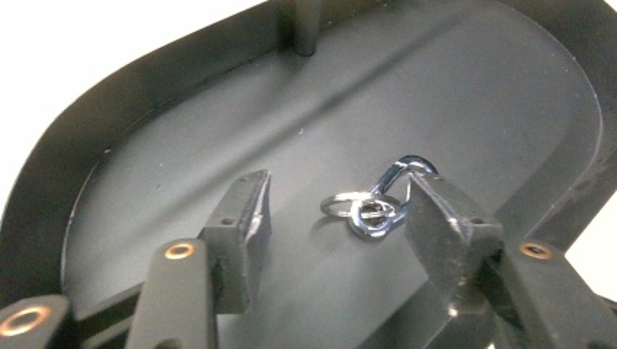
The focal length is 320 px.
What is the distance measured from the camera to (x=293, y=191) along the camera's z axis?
0.137 meters

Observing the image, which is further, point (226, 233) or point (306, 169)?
point (306, 169)

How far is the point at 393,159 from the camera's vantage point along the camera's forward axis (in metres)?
0.149

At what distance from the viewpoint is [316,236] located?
13.0 cm

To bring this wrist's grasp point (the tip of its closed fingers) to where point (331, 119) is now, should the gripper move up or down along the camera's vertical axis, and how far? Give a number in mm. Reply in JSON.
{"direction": "up", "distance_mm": 34}

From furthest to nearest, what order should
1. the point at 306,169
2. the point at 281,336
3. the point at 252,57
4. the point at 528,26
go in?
the point at 528,26 → the point at 252,57 → the point at 306,169 → the point at 281,336

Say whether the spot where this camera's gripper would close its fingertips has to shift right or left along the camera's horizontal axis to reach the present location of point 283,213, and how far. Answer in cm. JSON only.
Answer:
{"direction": "left", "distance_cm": 2.0}

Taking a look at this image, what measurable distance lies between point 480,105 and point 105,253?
190 millimetres

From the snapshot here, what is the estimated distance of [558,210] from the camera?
147 millimetres

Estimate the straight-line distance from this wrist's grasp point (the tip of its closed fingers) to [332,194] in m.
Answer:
0.025

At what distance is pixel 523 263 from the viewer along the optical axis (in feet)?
0.206

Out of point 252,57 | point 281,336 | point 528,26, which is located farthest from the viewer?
point 528,26

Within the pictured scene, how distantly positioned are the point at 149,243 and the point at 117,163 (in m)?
0.038

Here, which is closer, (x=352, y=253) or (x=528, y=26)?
(x=352, y=253)

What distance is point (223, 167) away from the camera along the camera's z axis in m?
0.137

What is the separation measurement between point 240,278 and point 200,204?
2.60 inches

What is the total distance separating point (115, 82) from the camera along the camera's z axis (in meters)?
0.120

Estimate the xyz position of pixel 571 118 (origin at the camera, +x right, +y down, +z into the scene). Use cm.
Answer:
(14.6, -3.1, 17.4)

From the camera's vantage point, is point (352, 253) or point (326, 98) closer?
point (352, 253)

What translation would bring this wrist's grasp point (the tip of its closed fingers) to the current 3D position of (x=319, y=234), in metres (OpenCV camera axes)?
(-0.005, 0.017, 0.017)

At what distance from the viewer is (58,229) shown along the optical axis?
0.115 m

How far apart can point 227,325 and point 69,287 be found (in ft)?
0.191

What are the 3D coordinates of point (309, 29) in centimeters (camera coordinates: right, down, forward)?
(0.0, -7.1, 15.4)

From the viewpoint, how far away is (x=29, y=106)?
142 millimetres

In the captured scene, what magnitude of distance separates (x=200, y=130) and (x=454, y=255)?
0.115 meters

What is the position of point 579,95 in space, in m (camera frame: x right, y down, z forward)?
(0.158, -0.046, 0.182)

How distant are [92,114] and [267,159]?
0.228ft
